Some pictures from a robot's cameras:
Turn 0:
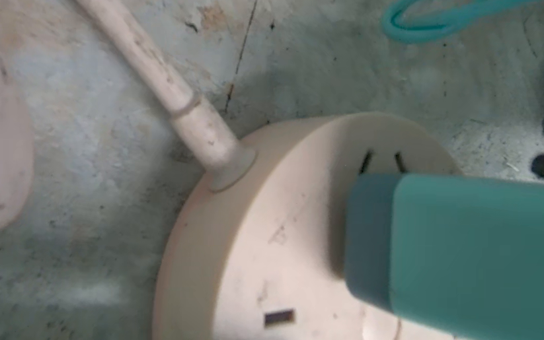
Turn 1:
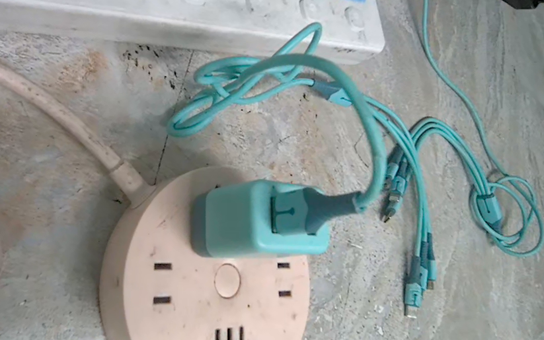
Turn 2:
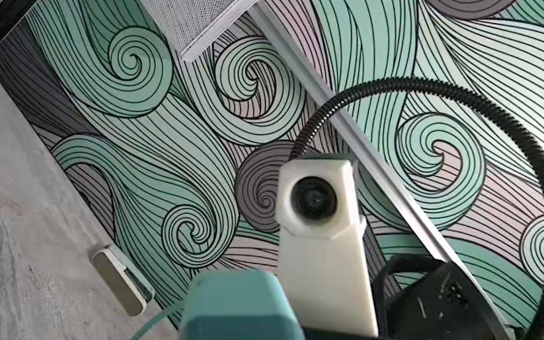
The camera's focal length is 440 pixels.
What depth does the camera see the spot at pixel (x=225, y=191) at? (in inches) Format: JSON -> {"answer_in": 30.4}
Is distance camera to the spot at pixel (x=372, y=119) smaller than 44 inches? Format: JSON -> {"answer": true}
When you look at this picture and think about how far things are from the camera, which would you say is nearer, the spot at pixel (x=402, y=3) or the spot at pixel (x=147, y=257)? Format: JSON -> {"answer": "spot at pixel (x=402, y=3)"}
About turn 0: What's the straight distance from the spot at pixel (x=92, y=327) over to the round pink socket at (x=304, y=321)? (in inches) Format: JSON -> {"answer_in": 1.9}
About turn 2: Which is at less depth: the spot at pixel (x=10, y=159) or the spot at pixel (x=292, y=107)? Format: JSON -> {"answer": "spot at pixel (x=10, y=159)"}
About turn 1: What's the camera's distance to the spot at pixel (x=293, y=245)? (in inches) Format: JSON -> {"answer_in": 6.8}
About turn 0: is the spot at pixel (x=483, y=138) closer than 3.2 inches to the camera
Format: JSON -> {"answer": false}
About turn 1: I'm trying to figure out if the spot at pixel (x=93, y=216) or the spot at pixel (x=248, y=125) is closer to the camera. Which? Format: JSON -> {"answer": "spot at pixel (x=93, y=216)"}
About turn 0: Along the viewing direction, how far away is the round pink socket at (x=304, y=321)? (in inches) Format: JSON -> {"answer_in": 3.9}
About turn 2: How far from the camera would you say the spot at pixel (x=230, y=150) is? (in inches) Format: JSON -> {"answer_in": 30.0}
